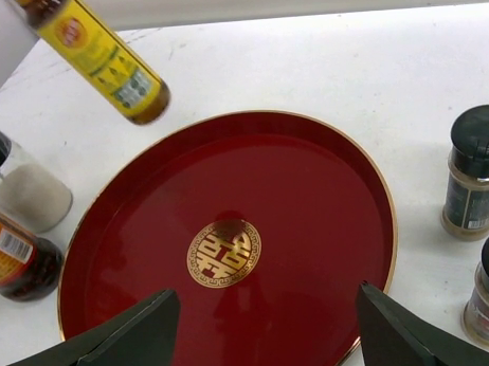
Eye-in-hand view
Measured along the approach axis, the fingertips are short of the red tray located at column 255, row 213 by 18.8 cm.
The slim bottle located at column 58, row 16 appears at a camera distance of 26.5 cm.
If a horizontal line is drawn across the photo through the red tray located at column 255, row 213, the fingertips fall below it.
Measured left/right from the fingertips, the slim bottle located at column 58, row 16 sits 13.6 cm to the left.
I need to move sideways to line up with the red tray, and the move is 1.6 cm to the left.
